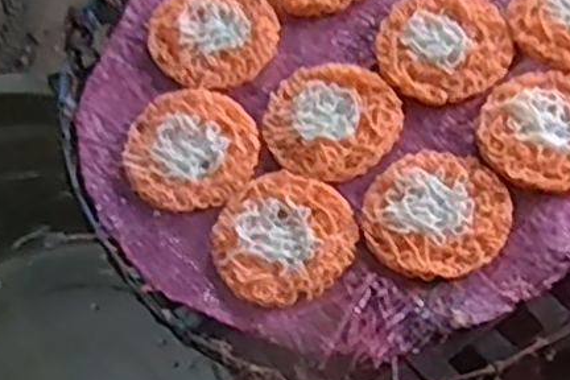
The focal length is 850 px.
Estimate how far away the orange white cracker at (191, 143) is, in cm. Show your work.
Endpoints: (122, 151), (260, 151)
True span: about 8.3 cm
Span in pixels = 260 - 122 = 138 px
Depth = focal length * true span / span in pixels = 850 * 8.3 / 138 = 51.1 cm
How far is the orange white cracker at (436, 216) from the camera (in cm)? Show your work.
Endpoints: (360, 215), (513, 215)
True span: about 8.5 cm
Span in pixels = 513 - 360 = 153 px
Depth = focal length * true span / span in pixels = 850 * 8.5 / 153 = 47.2 cm
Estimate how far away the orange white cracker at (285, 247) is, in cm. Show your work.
Endpoints: (210, 238), (359, 238)
True span: about 8.4 cm
Span in pixels = 359 - 210 = 149 px
Depth = focal length * true span / span in pixels = 850 * 8.4 / 149 = 47.9 cm
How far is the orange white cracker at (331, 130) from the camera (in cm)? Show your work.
Endpoints: (259, 123), (403, 123)
True span: about 8.6 cm
Span in pixels = 403 - 259 = 144 px
Depth = focal length * true span / span in pixels = 850 * 8.6 / 144 = 50.8 cm
